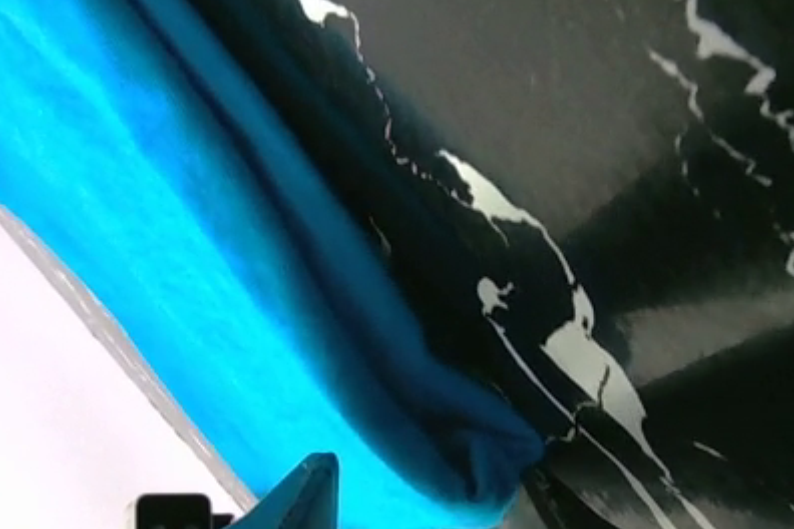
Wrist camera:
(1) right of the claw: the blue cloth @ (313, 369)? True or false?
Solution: false
